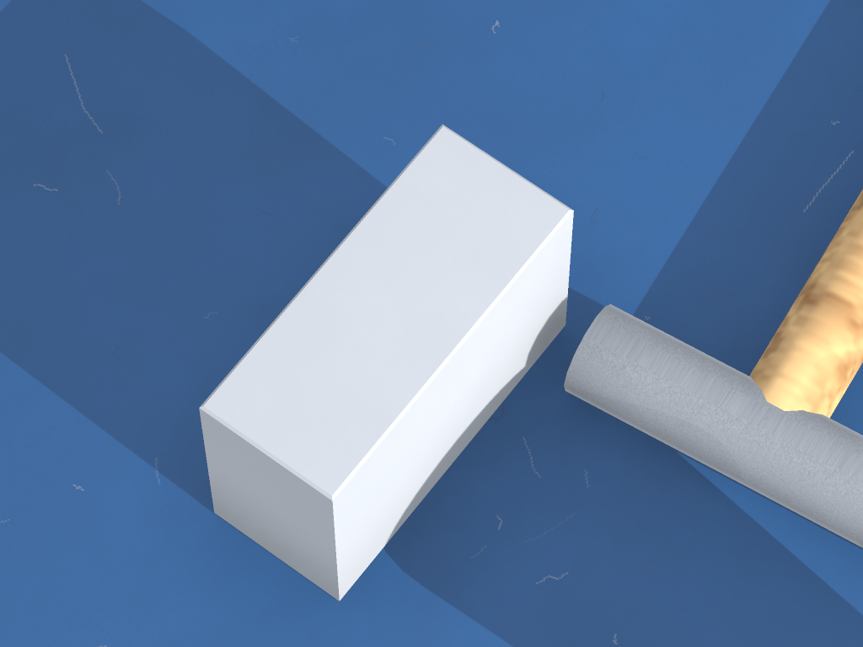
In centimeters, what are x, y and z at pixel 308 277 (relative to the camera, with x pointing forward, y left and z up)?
(101.8, 3.5, 1.3)

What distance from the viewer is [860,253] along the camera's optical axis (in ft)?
3.26

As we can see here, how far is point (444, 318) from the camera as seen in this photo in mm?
933

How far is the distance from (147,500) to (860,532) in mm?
195

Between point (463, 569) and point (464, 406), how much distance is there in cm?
4.6

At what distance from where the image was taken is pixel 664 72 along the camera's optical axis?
1047 millimetres

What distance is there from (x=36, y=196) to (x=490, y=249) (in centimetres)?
15.6

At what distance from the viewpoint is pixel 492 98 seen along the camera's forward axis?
1.04m

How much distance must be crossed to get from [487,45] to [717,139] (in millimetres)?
73

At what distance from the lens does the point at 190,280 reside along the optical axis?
1.02 meters

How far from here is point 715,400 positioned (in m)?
0.97

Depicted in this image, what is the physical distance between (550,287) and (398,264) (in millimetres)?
53

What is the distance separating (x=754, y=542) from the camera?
3.223 ft

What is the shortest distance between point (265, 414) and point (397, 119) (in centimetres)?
14.8

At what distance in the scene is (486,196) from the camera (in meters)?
0.95

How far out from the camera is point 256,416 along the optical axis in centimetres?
92.1

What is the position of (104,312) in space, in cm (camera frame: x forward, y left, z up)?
(101.3, 9.2, 0.3)

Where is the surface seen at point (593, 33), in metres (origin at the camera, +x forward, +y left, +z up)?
(1.053, -0.047, 0.085)
